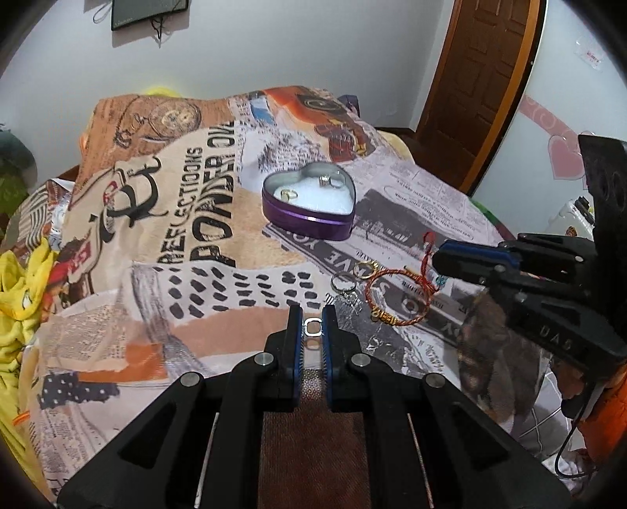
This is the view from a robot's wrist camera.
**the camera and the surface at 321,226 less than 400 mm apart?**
yes

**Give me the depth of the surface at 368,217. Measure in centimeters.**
26.5 cm

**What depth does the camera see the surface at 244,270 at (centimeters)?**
19.7 cm

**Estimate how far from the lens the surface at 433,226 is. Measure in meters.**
0.263 m

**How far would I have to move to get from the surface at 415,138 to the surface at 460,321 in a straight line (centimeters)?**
224.8 cm

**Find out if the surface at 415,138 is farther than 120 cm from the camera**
yes

